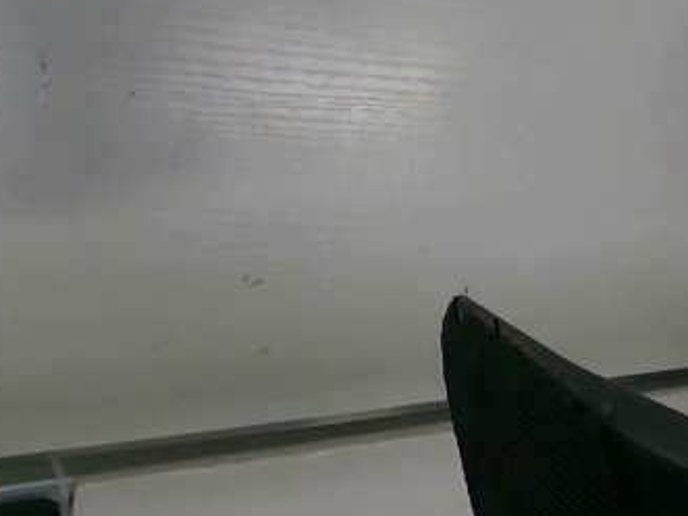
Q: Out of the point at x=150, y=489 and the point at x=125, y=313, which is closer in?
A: The point at x=125, y=313
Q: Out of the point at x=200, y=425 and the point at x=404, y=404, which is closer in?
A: The point at x=200, y=425
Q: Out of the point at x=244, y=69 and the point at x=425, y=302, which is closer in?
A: The point at x=244, y=69
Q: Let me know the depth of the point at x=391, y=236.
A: About 33.6cm
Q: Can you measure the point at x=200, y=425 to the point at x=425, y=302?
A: About 11.2cm
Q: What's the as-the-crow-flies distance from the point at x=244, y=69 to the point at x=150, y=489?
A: About 19.6cm
